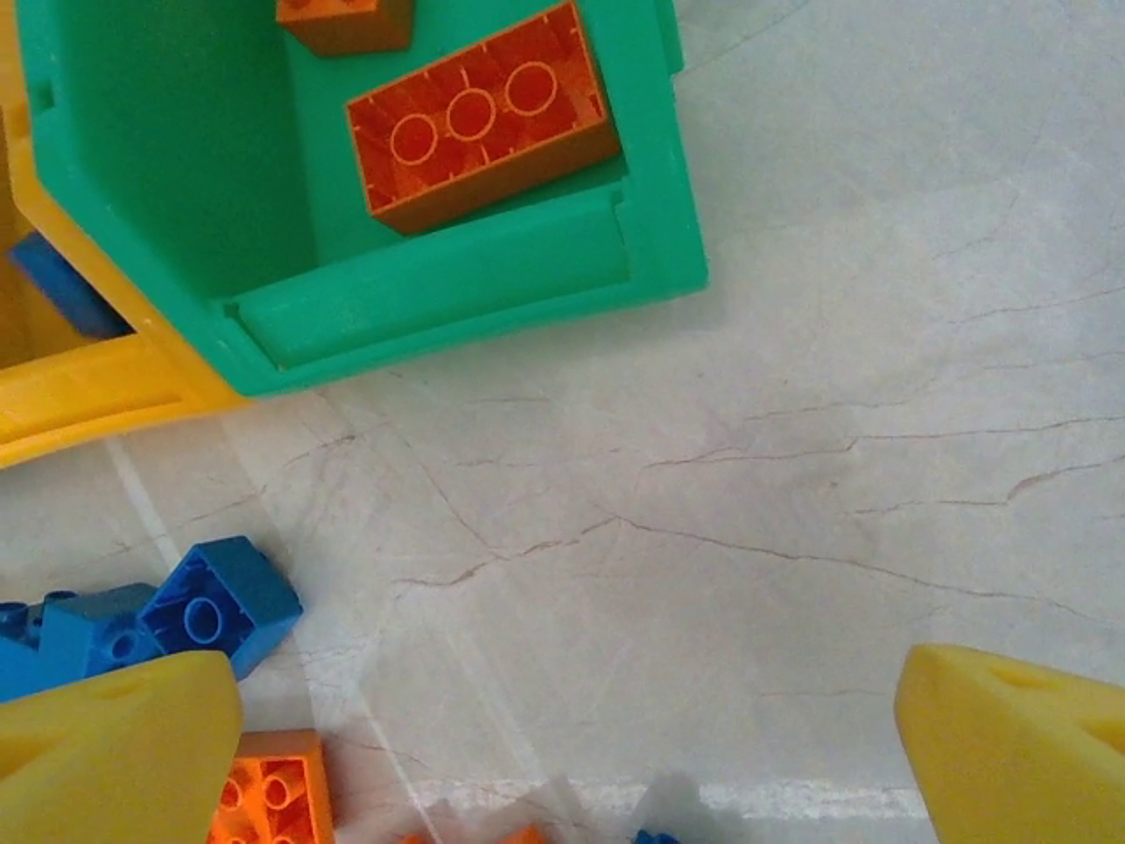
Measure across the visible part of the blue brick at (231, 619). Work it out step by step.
Actual span ~ 3.5 cm
Edges: (177, 569), (267, 652)
Apparent span = sqrt((267 - 177)**2 + (652 - 569)**2) = 122 px
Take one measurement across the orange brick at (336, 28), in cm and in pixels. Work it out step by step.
Actual span ~ 3.4 cm
Edges: (287, 28), (412, 28)
Apparent span = 412 - 287 = 125 px
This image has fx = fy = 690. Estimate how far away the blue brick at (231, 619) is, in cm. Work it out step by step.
Distance from the camera = focal length * actual span / apparent span = 690 * 3.5 / 122 = 19.8 cm
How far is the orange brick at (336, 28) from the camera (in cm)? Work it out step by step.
Distance from the camera = focal length * actual span / apparent span = 690 * 3.4 / 125 = 18.8 cm
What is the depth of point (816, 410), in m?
0.17
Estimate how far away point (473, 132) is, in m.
0.17
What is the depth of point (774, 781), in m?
0.17
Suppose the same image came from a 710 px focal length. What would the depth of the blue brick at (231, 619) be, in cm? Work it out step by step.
Distance from the camera = focal length * actual span / apparent span = 710 * 3.5 / 122 = 20.4 cm
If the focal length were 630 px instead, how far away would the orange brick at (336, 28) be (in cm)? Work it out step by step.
Distance from the camera = focal length * actual span / apparent span = 630 * 3.4 / 125 = 17.1 cm
